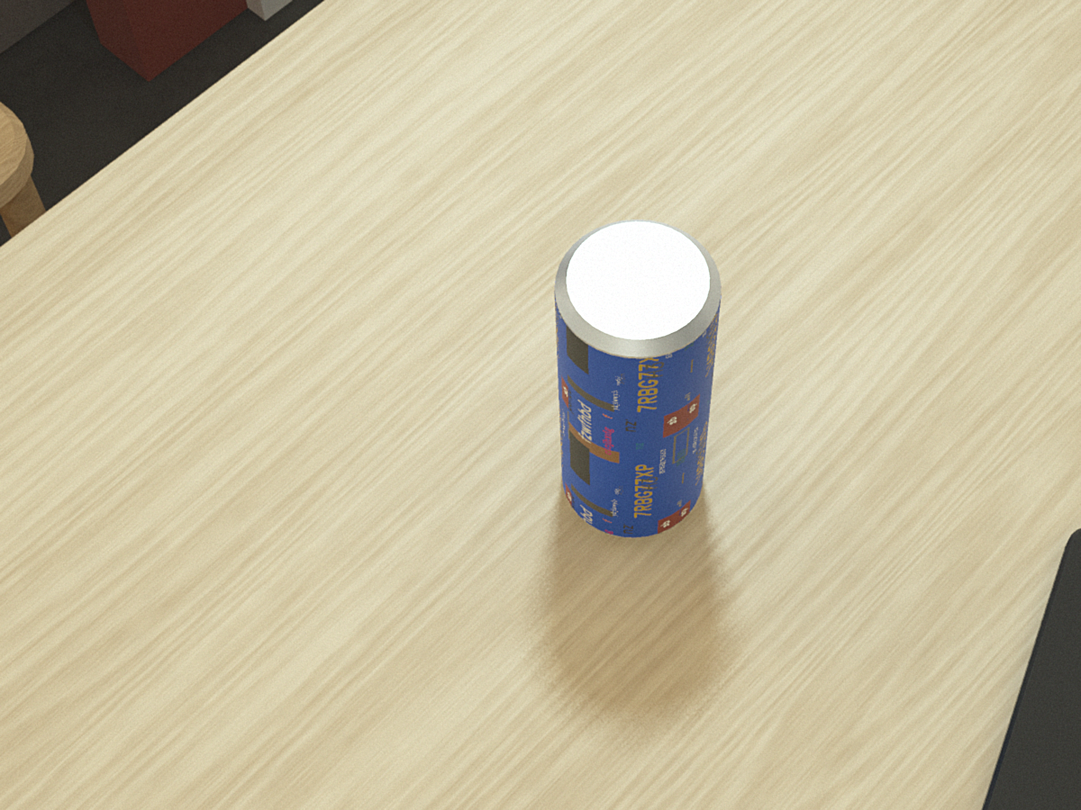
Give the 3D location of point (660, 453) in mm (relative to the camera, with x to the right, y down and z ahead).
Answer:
(41, 16, 624)

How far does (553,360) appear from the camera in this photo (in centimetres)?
72.3

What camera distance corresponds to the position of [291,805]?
0.633 metres

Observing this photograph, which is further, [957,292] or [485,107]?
[485,107]

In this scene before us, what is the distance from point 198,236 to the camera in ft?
2.492

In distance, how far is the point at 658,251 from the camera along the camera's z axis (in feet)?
1.918

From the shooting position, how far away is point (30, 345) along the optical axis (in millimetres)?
734

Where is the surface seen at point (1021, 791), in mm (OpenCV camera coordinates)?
(163, 131, 620)

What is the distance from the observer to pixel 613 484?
2.112 ft

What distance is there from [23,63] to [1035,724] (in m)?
1.450

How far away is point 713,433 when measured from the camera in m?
0.704

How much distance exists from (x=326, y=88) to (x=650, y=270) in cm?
27.0

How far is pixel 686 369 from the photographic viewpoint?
58.5cm

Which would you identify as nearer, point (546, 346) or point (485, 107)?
point (546, 346)

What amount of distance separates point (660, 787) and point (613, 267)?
0.184m

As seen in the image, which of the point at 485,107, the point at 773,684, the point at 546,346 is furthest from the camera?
the point at 485,107

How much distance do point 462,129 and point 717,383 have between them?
165 millimetres

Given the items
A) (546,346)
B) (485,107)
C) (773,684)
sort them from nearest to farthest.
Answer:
(773,684) → (546,346) → (485,107)

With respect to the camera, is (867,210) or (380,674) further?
(867,210)

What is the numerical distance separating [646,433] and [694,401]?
0.063ft

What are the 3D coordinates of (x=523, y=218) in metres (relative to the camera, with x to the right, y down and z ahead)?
(-0.007, -0.077, 0.759)

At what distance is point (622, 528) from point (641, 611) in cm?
3.1

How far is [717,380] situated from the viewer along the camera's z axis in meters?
0.716
